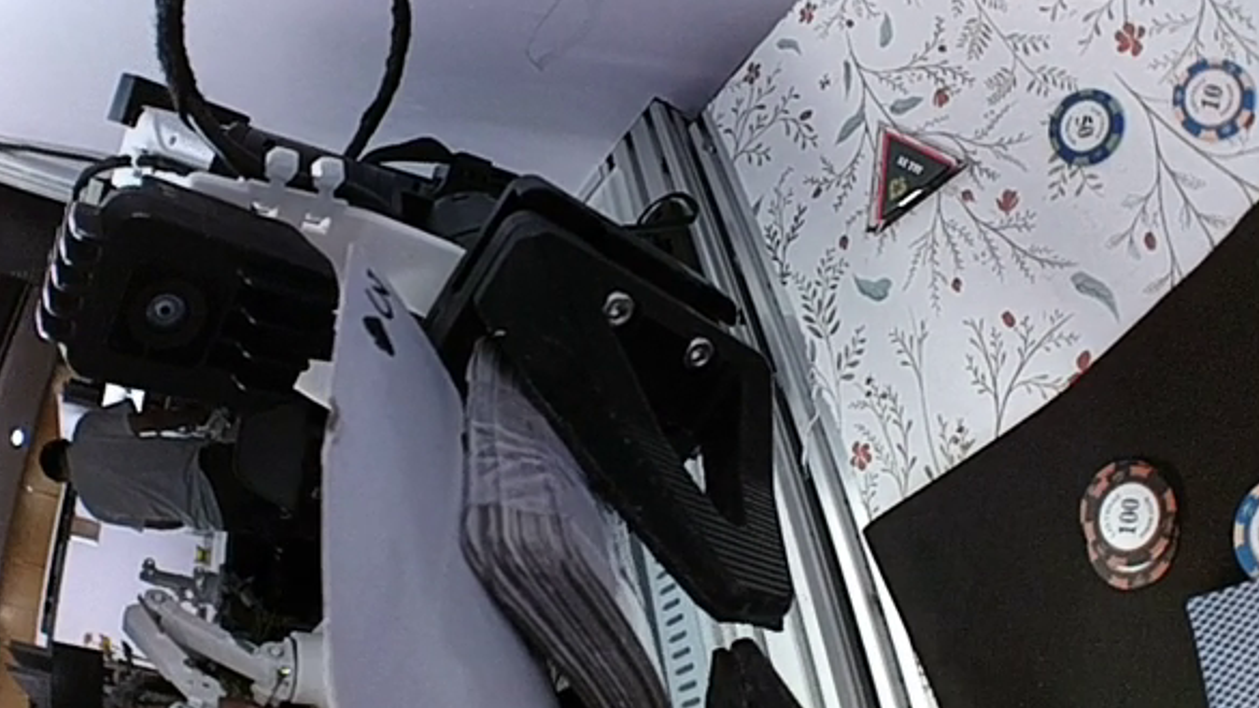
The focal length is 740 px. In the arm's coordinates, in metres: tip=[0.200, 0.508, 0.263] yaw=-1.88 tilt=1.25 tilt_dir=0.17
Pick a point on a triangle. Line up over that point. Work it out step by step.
Triangle: at (911, 171)
Going straight down, the gripper lands at: (1131, 616)
Gap right in the image ~ -0.044 m
Gap up in the image ~ 0.247 m
Image right, in the arm's axes = (cos(yaw), sin(yaw)) = (cos(-1.88), sin(-1.88)) = (-0.304, -0.953)
Image up, in the arm's axes = (-sin(yaw), cos(yaw)) = (0.953, -0.304)
Move = gap right * image right + gap up * image up = -0.044 * (-0.304, -0.953) + 0.247 * (0.953, -0.304) = (0.249, -0.033) m
Goal = tip + move = (0.200, 0.508) + (0.249, -0.033) = (0.449, 0.475) m
Length of the move = sqrt(0.249**2 + (-0.033)**2) = 0.251 m
Lined up already (within 0.02 m)? 0.251 >= 0.02, so no
